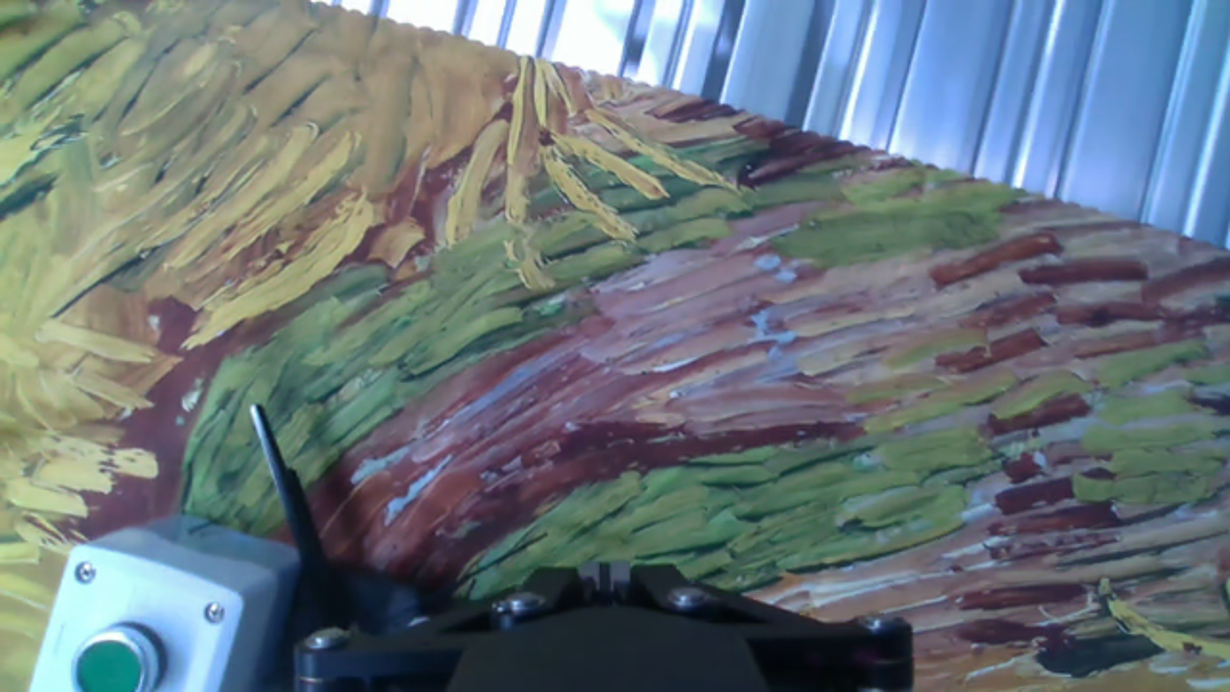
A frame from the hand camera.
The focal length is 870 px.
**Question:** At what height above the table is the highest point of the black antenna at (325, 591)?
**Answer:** 0.025 m

